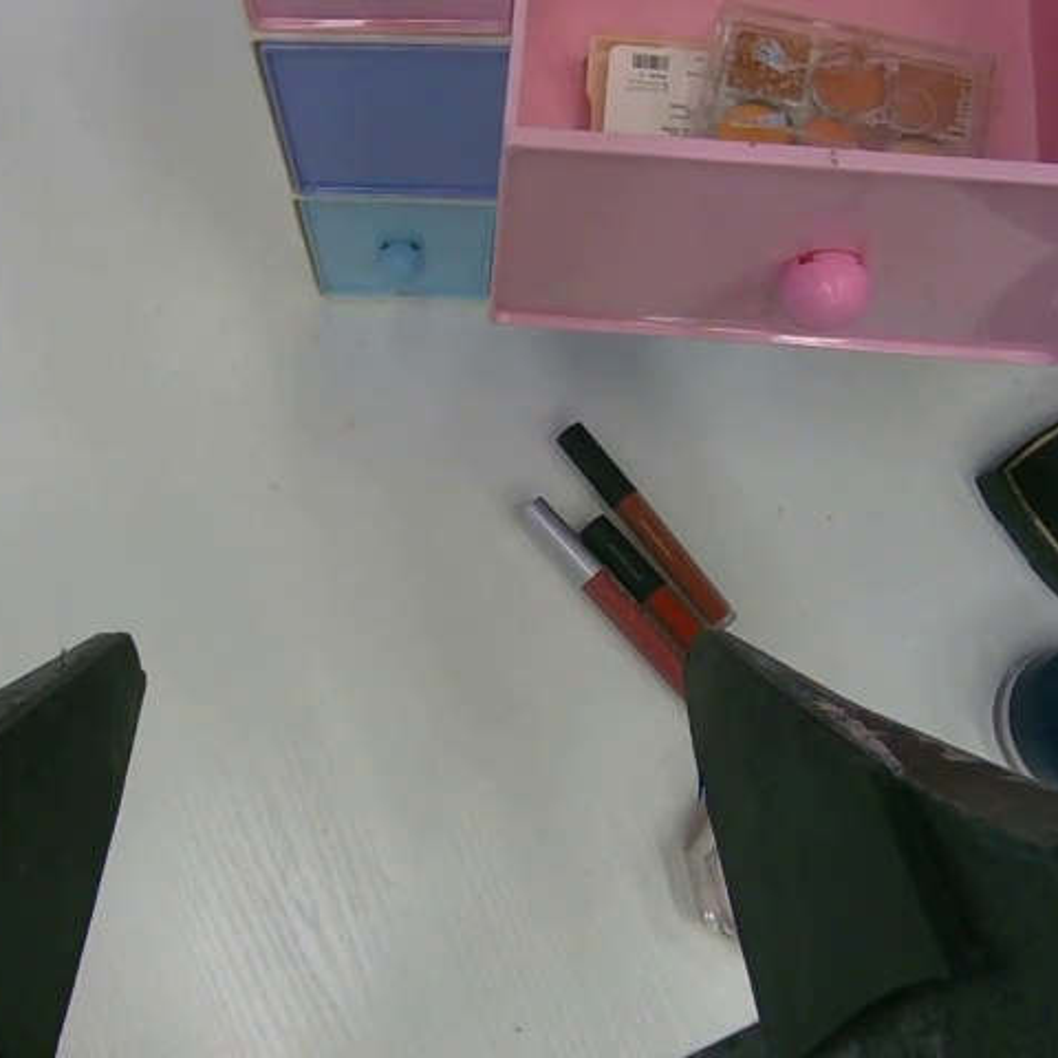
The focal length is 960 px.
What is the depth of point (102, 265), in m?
0.441
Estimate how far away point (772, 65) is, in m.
0.246
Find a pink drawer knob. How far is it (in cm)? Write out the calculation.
Position in the image: (825, 276)
Edges: (781, 292), (869, 292)
Size in pixels = 869 - 781 = 88 px
Physical size ≈ 1.9 cm
Distance from the camera = focal length × physical size / size in pixels = 960 × 1.9 / 88 = 20.7 cm
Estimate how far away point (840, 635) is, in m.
0.390
